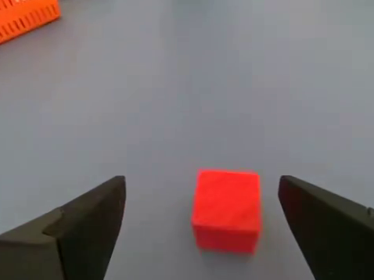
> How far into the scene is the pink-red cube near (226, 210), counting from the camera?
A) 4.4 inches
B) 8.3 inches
A) 4.4 inches
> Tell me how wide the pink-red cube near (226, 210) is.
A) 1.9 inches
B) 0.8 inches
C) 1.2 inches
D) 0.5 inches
C) 1.2 inches
